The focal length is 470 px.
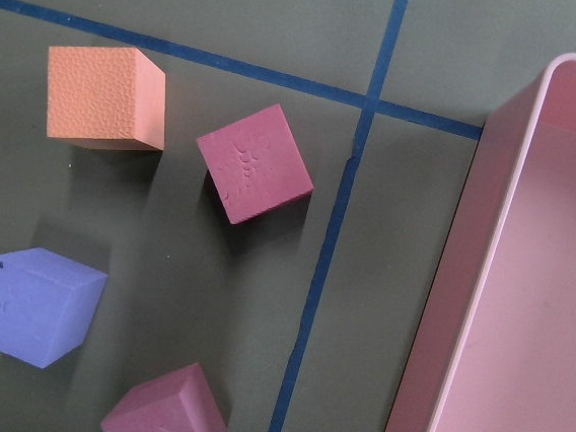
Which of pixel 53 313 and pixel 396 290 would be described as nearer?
pixel 53 313

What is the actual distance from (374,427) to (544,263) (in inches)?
7.23

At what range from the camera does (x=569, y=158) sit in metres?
0.36

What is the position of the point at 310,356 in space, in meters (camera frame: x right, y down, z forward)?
(0.018, 0.111, 0.370)

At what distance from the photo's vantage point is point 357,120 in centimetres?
36.4

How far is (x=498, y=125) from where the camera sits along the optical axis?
322mm

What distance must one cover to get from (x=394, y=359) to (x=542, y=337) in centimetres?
11.4

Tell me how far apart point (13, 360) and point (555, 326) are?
0.43 metres

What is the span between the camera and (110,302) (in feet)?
1.23

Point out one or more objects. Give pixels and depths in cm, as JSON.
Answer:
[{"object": "red block", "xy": [256, 163], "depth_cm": 31.0}, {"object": "orange block", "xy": [103, 93], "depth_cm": 31.0}]

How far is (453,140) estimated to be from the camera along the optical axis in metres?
0.36

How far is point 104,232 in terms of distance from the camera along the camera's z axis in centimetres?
37.3

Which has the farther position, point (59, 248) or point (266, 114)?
point (59, 248)

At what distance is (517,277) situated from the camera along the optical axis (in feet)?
1.19

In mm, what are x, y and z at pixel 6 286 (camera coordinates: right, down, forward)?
(-190, 48, 315)

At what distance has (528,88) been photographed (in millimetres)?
284

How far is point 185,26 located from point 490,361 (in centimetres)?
35.3
